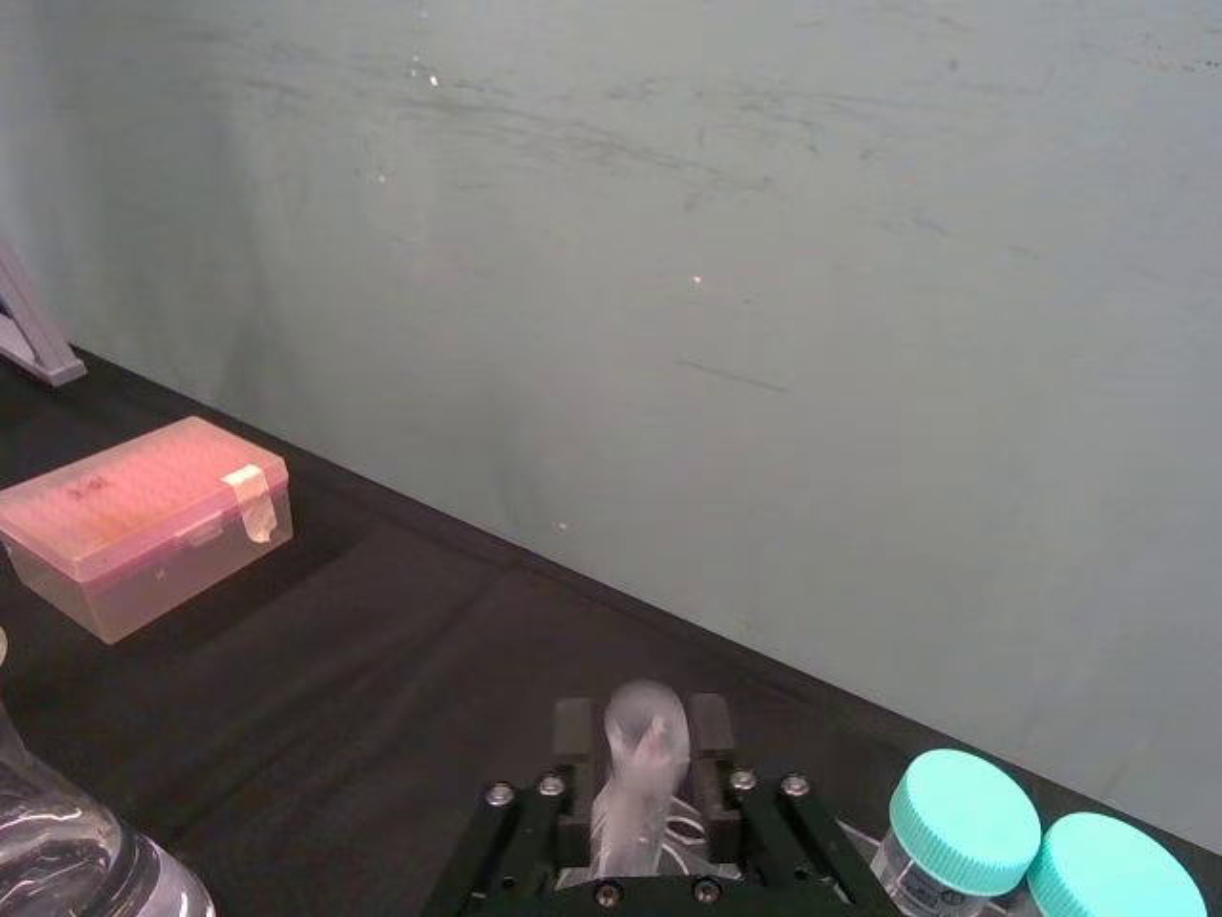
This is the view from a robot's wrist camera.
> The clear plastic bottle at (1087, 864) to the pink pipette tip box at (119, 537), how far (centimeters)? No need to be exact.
about 39 centimeters
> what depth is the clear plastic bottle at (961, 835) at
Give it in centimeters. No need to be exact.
about 18 centimeters
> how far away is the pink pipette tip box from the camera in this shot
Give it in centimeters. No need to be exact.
about 35 centimeters
